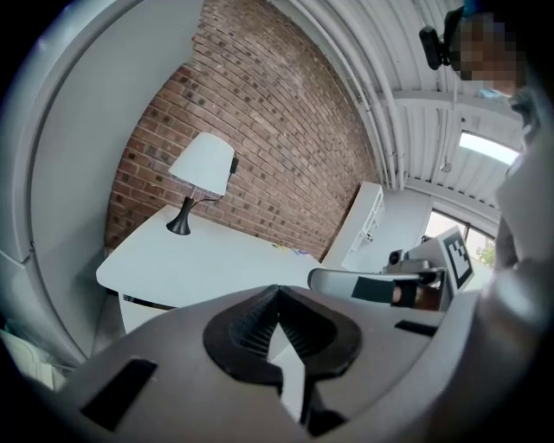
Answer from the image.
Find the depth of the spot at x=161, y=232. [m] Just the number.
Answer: 0.37
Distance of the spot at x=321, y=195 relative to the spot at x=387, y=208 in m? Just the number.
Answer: 2.10
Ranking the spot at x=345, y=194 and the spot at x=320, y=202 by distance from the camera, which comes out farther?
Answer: spot at x=345, y=194
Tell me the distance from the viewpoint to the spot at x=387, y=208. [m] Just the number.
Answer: 2.28
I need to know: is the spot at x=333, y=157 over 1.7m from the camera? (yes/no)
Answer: no
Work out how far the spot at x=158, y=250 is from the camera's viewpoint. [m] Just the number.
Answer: 0.29
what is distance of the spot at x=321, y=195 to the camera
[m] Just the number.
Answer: 1.31
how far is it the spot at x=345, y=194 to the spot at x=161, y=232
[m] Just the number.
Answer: 1.81
